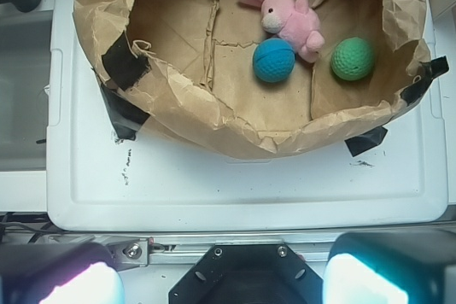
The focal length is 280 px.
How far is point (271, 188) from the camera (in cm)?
27.8
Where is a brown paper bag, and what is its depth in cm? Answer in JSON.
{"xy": [211, 114], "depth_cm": 16.2}
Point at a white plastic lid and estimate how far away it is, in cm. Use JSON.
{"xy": [244, 190], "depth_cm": 27.9}
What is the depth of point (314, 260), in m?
0.272
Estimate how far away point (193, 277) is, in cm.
25.8
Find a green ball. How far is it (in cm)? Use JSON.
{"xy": [352, 59], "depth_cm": 25.3}
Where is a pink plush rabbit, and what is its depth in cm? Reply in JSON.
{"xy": [289, 18], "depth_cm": 26.1}
